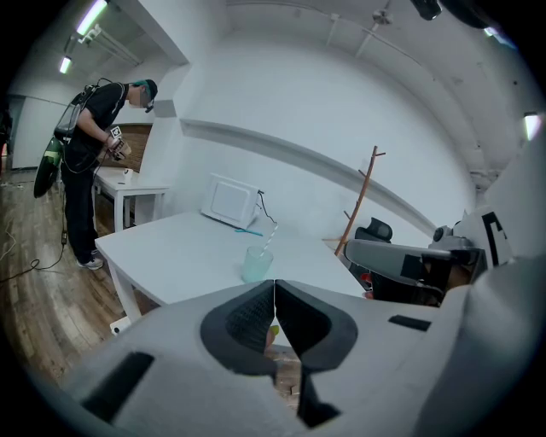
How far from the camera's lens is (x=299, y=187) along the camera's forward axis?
1218 millimetres

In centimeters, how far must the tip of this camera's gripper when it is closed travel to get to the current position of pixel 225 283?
27.7

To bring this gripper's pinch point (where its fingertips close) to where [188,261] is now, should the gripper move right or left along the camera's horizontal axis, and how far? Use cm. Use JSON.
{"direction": "left", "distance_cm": 26.0}

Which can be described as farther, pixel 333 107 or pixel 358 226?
pixel 358 226

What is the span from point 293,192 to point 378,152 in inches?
38.60

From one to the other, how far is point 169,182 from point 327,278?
1783 mm

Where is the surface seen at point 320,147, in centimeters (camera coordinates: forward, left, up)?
(101.9, -42.0, 62.4)

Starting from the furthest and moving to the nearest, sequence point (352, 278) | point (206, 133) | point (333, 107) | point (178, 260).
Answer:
point (206, 133), point (333, 107), point (352, 278), point (178, 260)

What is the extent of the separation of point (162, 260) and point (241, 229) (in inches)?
18.42

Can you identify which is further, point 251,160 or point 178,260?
point 251,160

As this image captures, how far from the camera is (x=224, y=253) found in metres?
0.455

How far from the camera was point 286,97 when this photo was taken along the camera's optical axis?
0.943 meters

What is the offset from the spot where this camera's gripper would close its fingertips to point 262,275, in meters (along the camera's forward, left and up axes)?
(0.237, 0.038, -0.111)

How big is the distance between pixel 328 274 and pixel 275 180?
94.9cm

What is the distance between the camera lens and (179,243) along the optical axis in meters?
0.394

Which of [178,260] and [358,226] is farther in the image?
[358,226]

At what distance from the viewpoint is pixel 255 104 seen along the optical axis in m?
0.967

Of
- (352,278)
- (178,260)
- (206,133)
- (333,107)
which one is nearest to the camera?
(178,260)

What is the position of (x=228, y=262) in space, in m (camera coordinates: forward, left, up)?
(0.411, 0.151, -0.152)

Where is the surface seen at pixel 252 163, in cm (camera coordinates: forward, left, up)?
(120.8, 19.6, 53.6)

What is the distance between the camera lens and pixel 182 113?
3.258 feet

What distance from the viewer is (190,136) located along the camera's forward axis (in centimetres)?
118.9

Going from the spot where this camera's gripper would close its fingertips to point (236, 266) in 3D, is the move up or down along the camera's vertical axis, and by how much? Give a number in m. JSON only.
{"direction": "down", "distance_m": 0.111}

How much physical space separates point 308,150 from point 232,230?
0.951m

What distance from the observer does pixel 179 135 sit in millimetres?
1119

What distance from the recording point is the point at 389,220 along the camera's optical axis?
3.983 feet

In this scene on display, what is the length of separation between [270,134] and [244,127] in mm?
253
